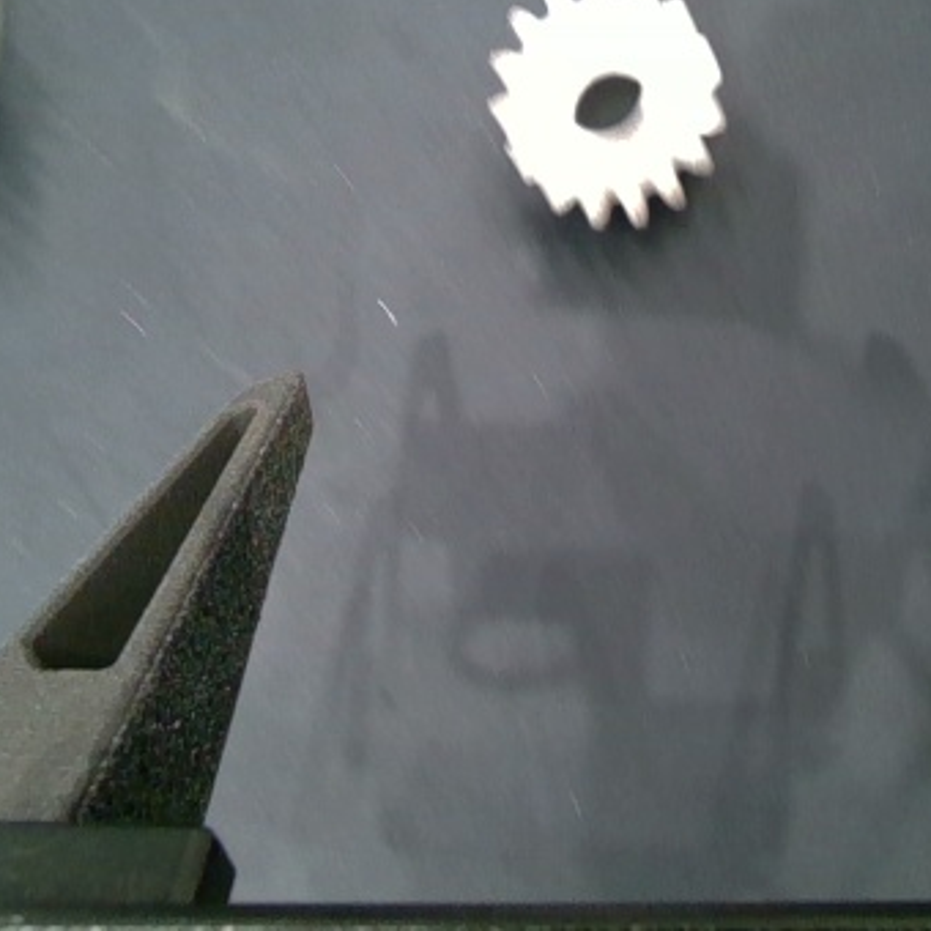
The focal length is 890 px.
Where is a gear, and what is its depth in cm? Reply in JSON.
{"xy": [614, 42], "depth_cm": 16.7}
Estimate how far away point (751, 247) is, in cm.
19.5
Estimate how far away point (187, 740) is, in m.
0.087
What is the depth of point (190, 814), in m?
0.089
